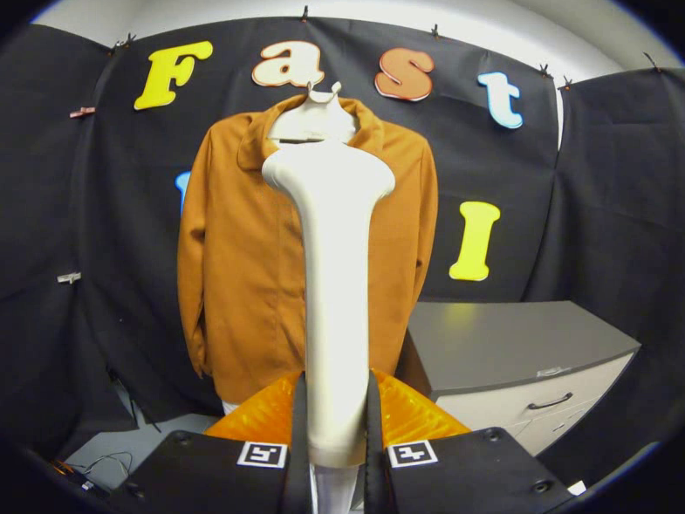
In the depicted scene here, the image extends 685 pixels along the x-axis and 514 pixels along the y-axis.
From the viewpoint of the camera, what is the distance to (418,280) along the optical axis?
47.9 cm

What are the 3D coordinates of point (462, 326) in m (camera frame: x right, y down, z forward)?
(0.227, 0.153, 0.495)

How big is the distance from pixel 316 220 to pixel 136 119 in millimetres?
1026

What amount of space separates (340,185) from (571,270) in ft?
3.70

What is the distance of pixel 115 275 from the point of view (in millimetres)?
805

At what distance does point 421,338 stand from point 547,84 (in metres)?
1.32

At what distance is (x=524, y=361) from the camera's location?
1.200ft

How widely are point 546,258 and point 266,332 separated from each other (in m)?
1.08

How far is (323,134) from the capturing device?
429 millimetres

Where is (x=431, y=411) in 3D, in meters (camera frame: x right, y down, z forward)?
(0.035, 0.070, 0.094)

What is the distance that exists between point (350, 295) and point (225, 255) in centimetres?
37.2

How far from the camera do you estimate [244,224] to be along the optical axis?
1.433 feet

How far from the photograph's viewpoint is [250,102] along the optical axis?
0.73 meters

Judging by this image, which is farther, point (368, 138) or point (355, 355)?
point (368, 138)

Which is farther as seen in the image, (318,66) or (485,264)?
(485,264)

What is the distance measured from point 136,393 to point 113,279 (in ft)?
2.19

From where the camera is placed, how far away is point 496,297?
1015 mm

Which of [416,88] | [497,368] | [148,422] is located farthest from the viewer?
[148,422]

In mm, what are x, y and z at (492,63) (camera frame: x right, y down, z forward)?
(595, -868, 743)

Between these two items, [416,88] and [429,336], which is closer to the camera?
[429,336]

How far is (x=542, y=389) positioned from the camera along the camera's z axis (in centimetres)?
33.2

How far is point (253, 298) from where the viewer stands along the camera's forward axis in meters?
0.46

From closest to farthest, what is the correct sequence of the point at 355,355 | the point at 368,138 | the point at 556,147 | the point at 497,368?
the point at 355,355 < the point at 497,368 < the point at 368,138 < the point at 556,147
